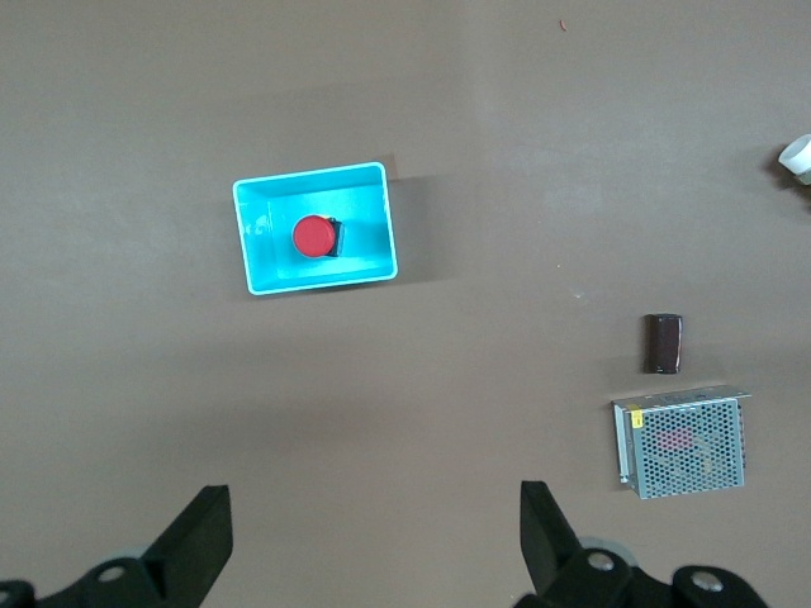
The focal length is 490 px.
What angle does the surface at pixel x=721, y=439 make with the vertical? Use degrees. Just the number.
89
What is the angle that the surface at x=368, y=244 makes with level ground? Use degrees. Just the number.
1
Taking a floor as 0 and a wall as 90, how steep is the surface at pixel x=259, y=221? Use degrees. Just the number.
84
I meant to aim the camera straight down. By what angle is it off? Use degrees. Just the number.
7
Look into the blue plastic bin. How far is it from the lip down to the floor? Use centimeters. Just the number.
6.9
